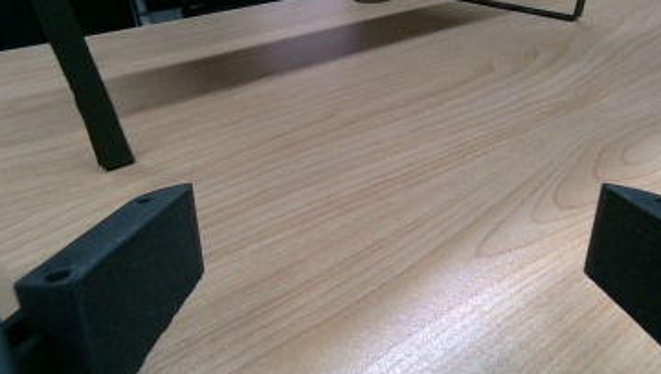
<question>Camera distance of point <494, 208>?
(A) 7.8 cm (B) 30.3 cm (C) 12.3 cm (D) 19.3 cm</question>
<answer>D</answer>
